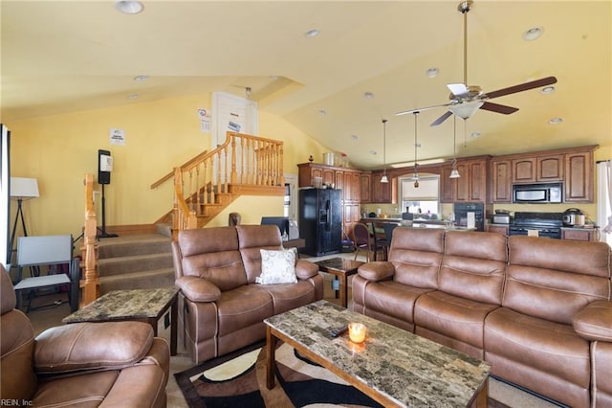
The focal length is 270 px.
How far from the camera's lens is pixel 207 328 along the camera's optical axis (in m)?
2.21

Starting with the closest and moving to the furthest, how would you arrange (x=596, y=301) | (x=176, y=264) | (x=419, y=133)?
(x=596, y=301), (x=176, y=264), (x=419, y=133)

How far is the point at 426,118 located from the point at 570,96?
2.13m

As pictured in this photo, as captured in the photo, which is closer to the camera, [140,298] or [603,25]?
[140,298]

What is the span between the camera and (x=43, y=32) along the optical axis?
6.93 ft

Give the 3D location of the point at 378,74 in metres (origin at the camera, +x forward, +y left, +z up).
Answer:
(4.55, -1.22, 2.20)

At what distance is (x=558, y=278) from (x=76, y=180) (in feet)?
20.9

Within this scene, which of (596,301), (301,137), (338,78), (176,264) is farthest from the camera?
(301,137)

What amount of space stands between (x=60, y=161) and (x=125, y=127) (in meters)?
1.12

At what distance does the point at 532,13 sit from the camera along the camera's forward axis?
10.1 feet

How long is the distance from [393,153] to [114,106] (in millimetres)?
6286

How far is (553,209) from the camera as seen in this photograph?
18.6ft

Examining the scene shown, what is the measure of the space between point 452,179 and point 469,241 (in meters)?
4.64

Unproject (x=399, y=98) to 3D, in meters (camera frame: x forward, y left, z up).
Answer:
(5.06, -1.76, 1.99)

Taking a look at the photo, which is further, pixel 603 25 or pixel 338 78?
pixel 338 78

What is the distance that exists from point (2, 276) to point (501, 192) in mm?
7718

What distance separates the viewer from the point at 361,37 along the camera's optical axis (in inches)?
138

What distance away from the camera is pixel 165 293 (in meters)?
2.26

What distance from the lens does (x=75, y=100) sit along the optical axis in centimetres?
382

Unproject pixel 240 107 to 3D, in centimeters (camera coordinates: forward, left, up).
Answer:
(628, 153, 225)

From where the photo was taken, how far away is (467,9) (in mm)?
2914

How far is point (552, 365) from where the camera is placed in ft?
5.63
